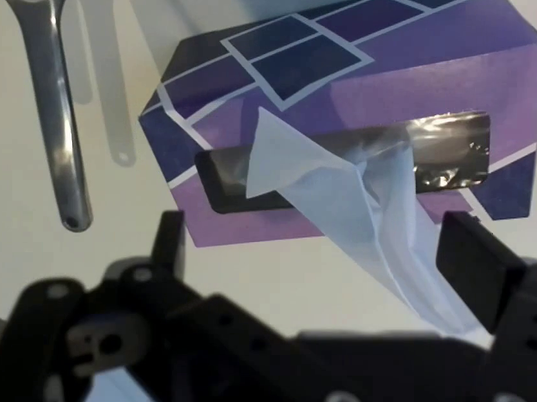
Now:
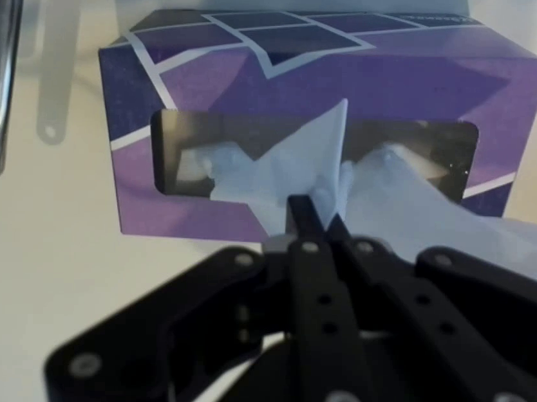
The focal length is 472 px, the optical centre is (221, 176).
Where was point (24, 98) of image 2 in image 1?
[95, 135]
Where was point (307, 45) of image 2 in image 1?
[309, 74]
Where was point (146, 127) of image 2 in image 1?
[192, 167]
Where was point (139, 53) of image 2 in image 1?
[170, 113]
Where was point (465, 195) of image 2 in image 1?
[491, 170]
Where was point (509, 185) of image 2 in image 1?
[533, 154]
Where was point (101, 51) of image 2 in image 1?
[140, 118]
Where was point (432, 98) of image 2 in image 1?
[435, 97]
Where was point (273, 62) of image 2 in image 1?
[283, 97]
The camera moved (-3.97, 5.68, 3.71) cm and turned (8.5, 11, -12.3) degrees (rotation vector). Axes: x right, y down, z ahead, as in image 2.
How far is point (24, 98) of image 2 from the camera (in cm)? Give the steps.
In image 1: (95, 135)
Lens distortion: small
Corrected for the turn = (95, 135) rotated by (-8.5, -11, 12.3) degrees = (-2, 167)
Shift in y = 167 − 98 = 69 px
Pixels from centre = 167 − 176 = -9 px
Depth = (focal length × move down − pixels from centre × move ahead) ÷ shift = (472 × 5.68 − (-9) × 3.71) ÷ 69 = (2680.96 − (-33.39)) ÷ 69 = 2714.35 ÷ 69 = 39.3 cm
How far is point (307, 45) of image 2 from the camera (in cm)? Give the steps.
In image 1: (309, 74)
Lens distortion: small
Corrected for the turn = (309, 74) rotated by (-8.5, -11, 12.3) degrees = (229, 157)
Shift in y = 157 − 45 = 112 px
Pixels from centre = 157 − 176 = -19 px
Depth = (focal length × move down − pixels from centre × move ahead) ÷ shift = (472 × 5.68 − (-19) × 3.71) ÷ 112 = (2680.96 − (-70.49)) ÷ 112 = 2751.45 ÷ 112 = 24.6 cm
